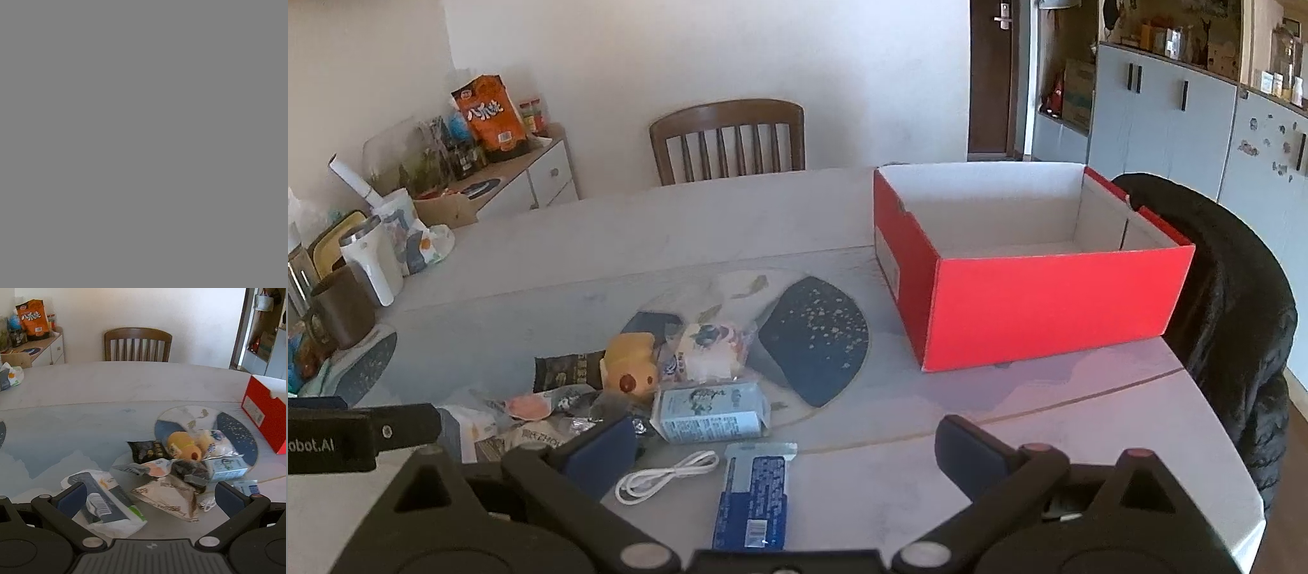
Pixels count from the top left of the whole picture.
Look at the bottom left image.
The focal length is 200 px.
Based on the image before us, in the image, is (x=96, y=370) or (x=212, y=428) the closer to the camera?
(x=212, y=428)

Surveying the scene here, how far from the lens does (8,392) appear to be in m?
0.544

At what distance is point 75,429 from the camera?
0.422 meters

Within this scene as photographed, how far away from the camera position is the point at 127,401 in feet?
1.714

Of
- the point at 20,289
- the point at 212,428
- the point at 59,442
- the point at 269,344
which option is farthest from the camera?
the point at 269,344

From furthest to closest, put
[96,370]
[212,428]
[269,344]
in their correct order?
[269,344]
[96,370]
[212,428]

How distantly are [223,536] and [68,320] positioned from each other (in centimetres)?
141.8

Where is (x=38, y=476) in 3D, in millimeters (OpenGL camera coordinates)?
(-187, -80, -314)

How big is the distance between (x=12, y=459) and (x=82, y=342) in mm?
1133

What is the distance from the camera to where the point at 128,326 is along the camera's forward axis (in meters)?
1.221

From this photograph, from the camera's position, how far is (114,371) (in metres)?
0.675

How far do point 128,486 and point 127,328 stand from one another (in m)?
1.162

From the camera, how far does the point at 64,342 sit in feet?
3.981

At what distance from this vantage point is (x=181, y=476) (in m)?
0.287

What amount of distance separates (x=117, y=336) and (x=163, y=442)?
3.419ft

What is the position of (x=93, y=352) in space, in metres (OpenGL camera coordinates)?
(-0.352, 0.553, -1.300)

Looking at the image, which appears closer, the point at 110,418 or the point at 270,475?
the point at 270,475

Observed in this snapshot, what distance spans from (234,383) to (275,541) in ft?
2.440

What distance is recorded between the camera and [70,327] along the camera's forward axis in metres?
1.151

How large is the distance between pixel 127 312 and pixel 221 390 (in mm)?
920

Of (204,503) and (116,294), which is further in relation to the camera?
(116,294)

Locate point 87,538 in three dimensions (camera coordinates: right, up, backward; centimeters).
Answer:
(-2.0, -3.7, -6.0)

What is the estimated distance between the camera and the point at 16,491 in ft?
0.927
